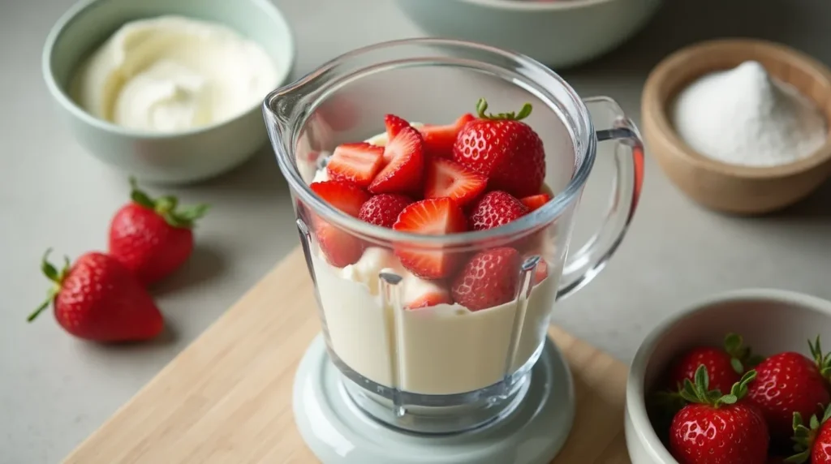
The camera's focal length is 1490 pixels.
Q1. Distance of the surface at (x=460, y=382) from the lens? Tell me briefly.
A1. That's 51.8 cm.

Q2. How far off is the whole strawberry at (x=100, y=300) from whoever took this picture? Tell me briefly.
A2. Around 59.3 cm.

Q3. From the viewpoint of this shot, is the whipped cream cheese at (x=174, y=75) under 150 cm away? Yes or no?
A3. Yes

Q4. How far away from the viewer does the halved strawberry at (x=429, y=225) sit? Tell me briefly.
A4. I'd say 47.6 cm.

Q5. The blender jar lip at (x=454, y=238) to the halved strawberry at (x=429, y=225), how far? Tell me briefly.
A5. Close to 1.9 cm.

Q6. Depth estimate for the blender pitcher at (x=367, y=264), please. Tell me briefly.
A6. The depth is 48.0 cm.

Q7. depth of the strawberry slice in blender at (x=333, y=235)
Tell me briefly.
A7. It's 48.2 cm away.

